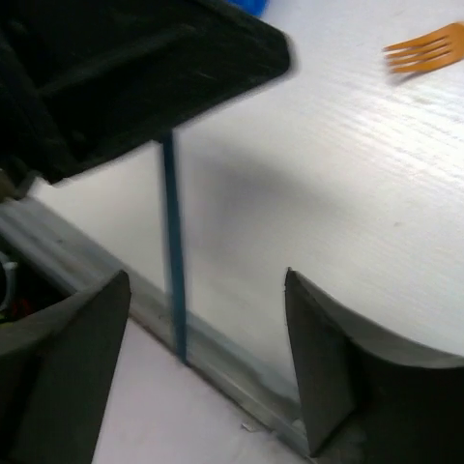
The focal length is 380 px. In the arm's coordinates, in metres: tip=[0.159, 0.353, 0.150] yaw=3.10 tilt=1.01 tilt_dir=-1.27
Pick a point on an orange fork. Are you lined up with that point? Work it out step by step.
Orange fork: pixel (425, 53)
Where the gripper would land if it went straight down: (302, 268)
Error right in the image ≈ 0.079 m
Error up in the image ≈ 0.135 m
Image right, in the arm's axes = (cos(yaw), sin(yaw)) = (cos(3.10), sin(3.10)) = (-0.999, 0.042)
Image up, in the arm's axes = (-sin(yaw), cos(yaw)) = (-0.042, -0.999)
Move = error right * image right + error up * image up = 0.079 * (-0.999, 0.042) + 0.135 * (-0.042, -0.999) = (-0.085, -0.132) m
New position = tip + move = (0.159, 0.353) + (-0.085, -0.132) = (0.074, 0.221) m
Length of the move = sqrt((-0.085)^2 + (-0.132)^2) = 0.157 m
Lined up (within 0.02 m)? 0.157 >= 0.02, so no
